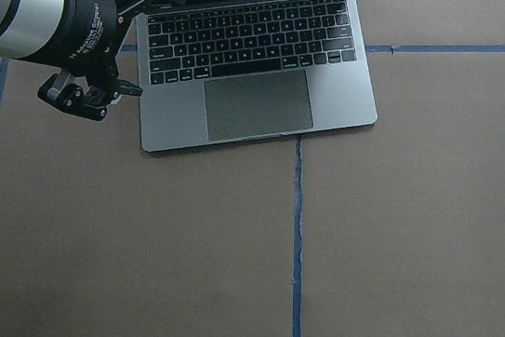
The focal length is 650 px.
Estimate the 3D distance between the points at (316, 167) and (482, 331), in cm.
28.1
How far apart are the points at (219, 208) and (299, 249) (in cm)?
11.4
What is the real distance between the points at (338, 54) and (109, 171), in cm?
33.8
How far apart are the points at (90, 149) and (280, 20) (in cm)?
30.5
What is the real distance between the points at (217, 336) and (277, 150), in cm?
24.0
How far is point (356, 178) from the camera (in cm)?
83.3
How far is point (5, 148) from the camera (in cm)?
84.2
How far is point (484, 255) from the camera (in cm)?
79.6
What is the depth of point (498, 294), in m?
0.786
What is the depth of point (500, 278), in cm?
79.0
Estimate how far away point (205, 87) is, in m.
0.866
